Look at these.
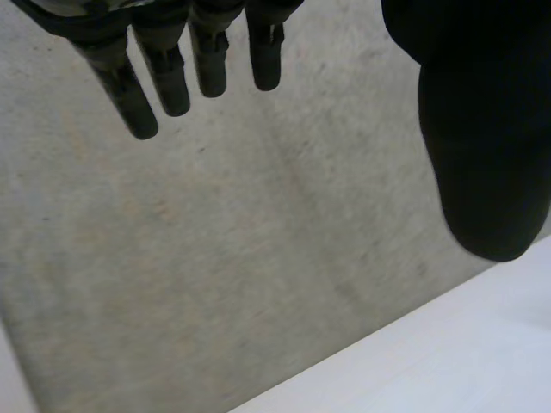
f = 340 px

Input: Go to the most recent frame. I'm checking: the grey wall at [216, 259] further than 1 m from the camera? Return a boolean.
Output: False
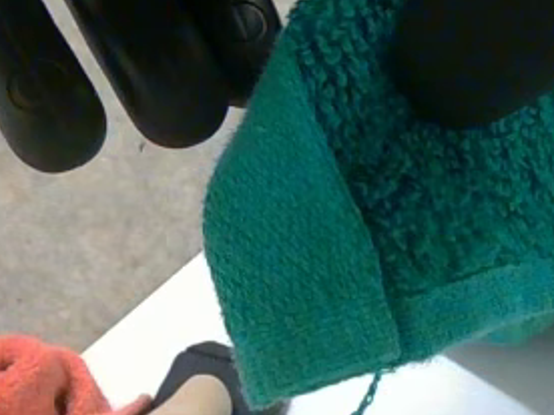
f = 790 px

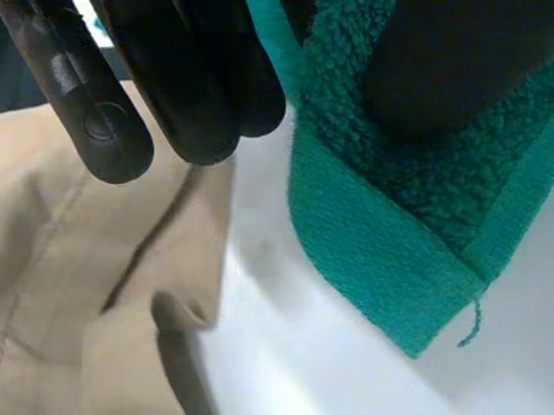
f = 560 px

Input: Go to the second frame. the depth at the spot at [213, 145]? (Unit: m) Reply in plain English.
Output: The z-distance from the camera to the spot at [213, 145] is 0.646 m.
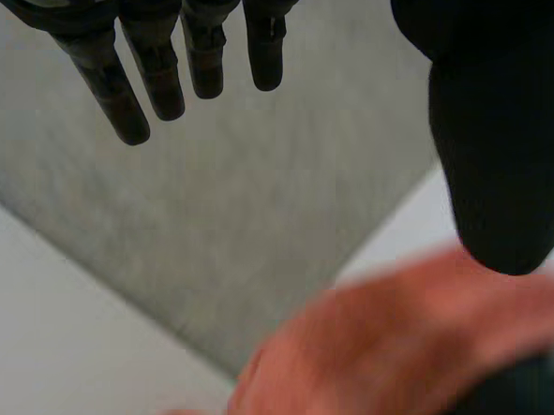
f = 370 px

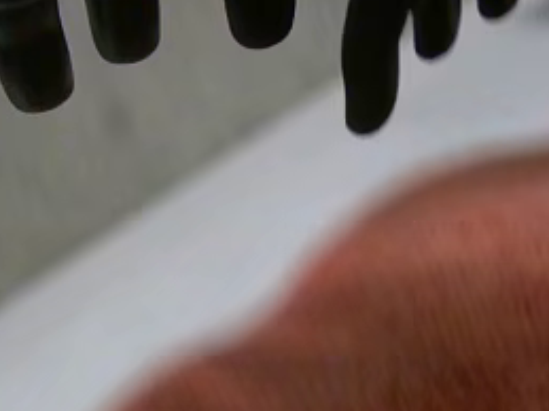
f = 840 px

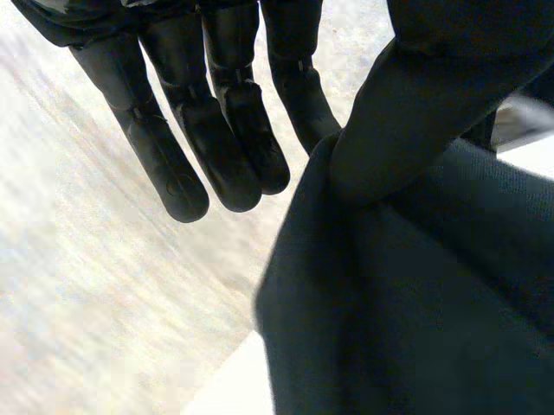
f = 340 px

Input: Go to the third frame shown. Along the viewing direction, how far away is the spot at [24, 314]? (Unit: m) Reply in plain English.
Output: In camera coordinates, the spot at [24, 314] has a depth of 0.189 m.
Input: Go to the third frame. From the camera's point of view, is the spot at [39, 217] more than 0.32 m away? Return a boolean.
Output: False
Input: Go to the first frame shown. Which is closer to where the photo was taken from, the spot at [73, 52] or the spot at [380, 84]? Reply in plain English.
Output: Between the spot at [73, 52] and the spot at [380, 84], the lens is nearest to the spot at [73, 52].
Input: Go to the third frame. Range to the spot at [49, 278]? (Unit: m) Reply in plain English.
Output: The camera sees the spot at [49, 278] at a depth of 0.195 m.
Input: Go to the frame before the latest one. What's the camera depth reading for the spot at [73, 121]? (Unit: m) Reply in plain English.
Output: The distance from the camera to the spot at [73, 121] is 0.685 m.
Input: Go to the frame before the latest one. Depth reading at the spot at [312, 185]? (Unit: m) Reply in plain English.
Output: The spot at [312, 185] sits 0.553 m from the camera.
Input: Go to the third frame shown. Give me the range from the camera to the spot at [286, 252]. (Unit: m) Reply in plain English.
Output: The camera sees the spot at [286, 252] at a depth of 0.189 m.
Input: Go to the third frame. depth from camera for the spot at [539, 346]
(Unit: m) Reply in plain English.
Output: From where the picture was taken, the spot at [539, 346] is about 0.153 m away.
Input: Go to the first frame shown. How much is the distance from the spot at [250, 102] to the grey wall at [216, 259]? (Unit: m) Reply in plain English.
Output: As the crow flies, the spot at [250, 102] to the grey wall at [216, 259] is 0.331 m.
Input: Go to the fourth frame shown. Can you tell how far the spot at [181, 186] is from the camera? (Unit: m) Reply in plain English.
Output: The camera sees the spot at [181, 186] at a depth of 0.567 m.
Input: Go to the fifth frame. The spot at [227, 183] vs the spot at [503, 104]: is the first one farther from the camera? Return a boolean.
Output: True
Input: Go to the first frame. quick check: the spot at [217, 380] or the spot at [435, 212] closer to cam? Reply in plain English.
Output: For the spot at [217, 380] versus the spot at [435, 212], closer to the camera is the spot at [217, 380].
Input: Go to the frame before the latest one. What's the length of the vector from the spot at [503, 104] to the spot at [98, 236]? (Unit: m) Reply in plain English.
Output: The 3D distance between the spot at [503, 104] and the spot at [98, 236] comes to 0.347 m.
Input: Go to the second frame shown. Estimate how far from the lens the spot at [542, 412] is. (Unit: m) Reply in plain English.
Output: The estimated depth of the spot at [542, 412] from the camera is 0.282 m.
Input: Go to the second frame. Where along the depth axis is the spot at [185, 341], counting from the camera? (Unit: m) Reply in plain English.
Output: In camera coordinates, the spot at [185, 341] has a depth of 0.535 m.
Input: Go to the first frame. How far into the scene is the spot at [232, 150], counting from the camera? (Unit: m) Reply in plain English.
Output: From the lens, the spot at [232, 150] is about 0.692 m away.
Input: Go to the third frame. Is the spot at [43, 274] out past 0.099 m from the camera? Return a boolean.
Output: True
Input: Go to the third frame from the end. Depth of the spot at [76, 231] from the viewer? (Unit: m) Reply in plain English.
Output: The estimated depth of the spot at [76, 231] from the camera is 0.551 m.
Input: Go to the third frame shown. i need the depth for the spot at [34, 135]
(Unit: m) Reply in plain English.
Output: From where the picture was taken, the spot at [34, 135] is about 0.215 m away.
